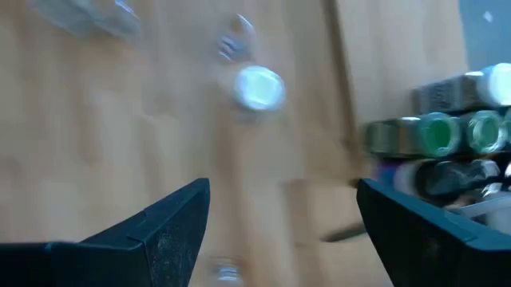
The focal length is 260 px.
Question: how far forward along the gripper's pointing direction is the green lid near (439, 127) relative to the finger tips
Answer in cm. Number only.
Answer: 14.9

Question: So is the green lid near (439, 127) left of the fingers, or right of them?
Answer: right

